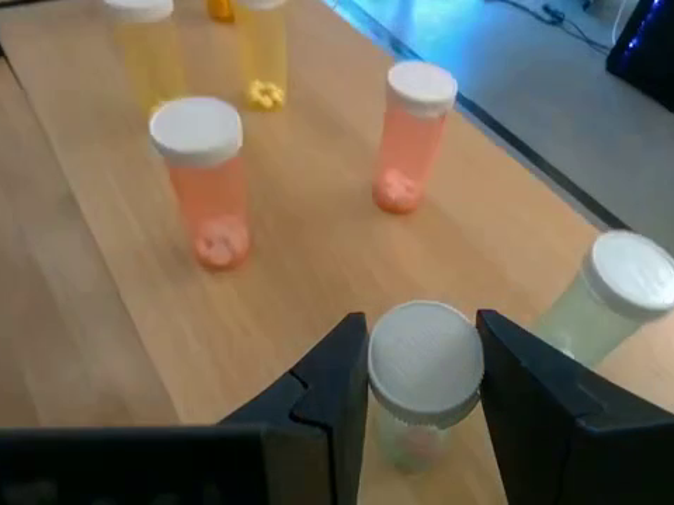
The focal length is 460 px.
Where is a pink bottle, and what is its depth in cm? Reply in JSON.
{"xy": [420, 82], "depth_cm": 16.7}
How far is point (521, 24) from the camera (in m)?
2.67
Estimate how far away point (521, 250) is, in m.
0.21
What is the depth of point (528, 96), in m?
2.19
